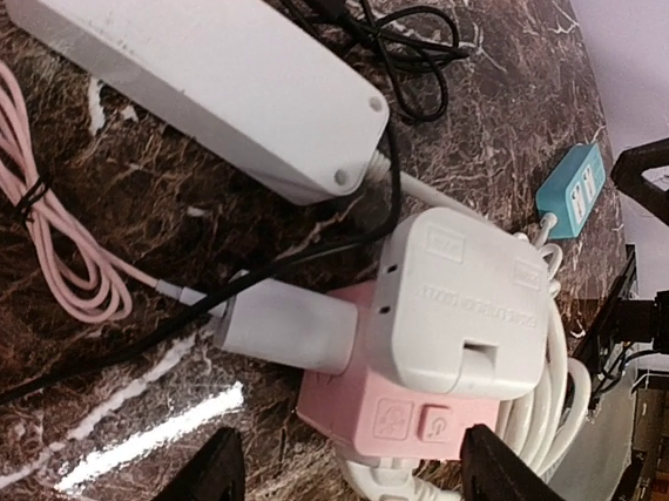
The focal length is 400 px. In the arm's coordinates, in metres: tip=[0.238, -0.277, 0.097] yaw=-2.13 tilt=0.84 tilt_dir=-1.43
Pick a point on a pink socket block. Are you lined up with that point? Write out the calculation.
Pink socket block: at (376, 418)
Going straight down, the gripper lands at: (358, 448)
Offset right in the image ≈ 0.020 m
Offset up in the image ≈ 0.000 m
Image right, in the arm's axes = (cos(yaw), sin(yaw)) = (cos(-2.13), sin(-2.13)) = (-0.531, -0.848)
Image up, in the arm's axes = (-sin(yaw), cos(yaw)) = (0.848, -0.531)
Move = offset right × image right + offset up × image up = 0.020 × (-0.531, -0.848) + 0.000 × (0.848, -0.531) = (-0.011, -0.017) m
Target = tip + move = (0.238, -0.277) + (-0.011, -0.017) = (0.227, -0.294) m
Distance to move = √((-0.011)² + (-0.017)²) = 0.02025 m
Lined up (within 0.02 m)? 0.02025 ≥ 0.02, so no
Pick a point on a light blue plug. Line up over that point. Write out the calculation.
Light blue plug: at (568, 195)
Going straight down, the gripper lands at: (358, 448)
Offset right in the image ≈ 0.290 m
Offset up in the image ≈ 0.105 m
Image right, in the arm's axes = (cos(yaw), sin(yaw)) = (cos(-2.13), sin(-2.13)) = (-0.531, -0.848)
Image up, in the arm's axes = (-sin(yaw), cos(yaw)) = (0.848, -0.531)
Move = offset right × image right + offset up × image up = 0.290 × (-0.531, -0.848) + 0.105 × (0.848, -0.531) = (-0.065, -0.302) m
Target = tip + move = (0.238, -0.277) + (-0.065, -0.302) = (0.173, -0.579) m
Distance to move = √((-0.065)² + (-0.302)²) = 0.309 m
Lined up before moving (within 0.02 m)? 0.309 ≥ 0.02, so no
